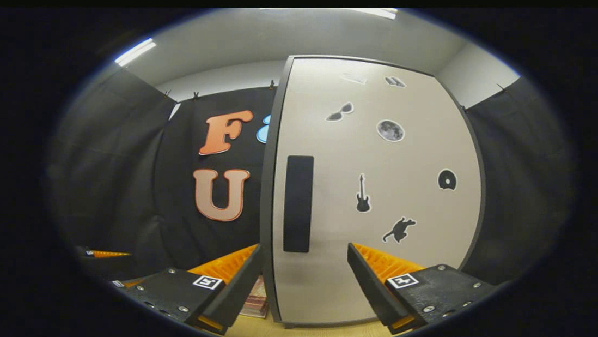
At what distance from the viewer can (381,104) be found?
256mm

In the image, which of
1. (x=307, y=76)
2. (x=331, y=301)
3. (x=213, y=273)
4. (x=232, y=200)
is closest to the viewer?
(x=213, y=273)

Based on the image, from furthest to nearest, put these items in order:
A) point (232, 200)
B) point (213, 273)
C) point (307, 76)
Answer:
point (232, 200), point (307, 76), point (213, 273)

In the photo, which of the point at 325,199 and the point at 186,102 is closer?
the point at 325,199

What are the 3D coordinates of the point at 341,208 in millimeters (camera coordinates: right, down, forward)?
(60, 63, 221)

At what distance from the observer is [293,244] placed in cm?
21.5

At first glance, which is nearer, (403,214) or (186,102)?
(403,214)

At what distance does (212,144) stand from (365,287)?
0.94m

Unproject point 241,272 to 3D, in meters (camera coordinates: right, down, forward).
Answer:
(-0.039, 0.075, 0.081)

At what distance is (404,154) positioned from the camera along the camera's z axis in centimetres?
22.8

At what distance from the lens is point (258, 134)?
2.810ft

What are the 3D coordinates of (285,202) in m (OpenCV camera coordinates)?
(-0.019, 0.054, 0.231)

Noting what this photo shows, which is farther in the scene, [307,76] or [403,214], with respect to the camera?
[307,76]

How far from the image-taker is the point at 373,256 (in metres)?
0.10

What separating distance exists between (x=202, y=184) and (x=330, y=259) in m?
0.83

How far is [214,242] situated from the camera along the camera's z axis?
29.97 inches

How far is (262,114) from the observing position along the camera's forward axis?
86.7 cm

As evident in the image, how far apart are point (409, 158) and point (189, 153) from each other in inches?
40.55

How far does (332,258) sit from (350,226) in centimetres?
6.2

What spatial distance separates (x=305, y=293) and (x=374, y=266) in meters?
0.19

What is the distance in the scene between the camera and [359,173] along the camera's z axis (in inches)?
9.06

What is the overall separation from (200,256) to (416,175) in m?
1.14

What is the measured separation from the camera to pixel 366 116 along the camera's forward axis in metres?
0.25
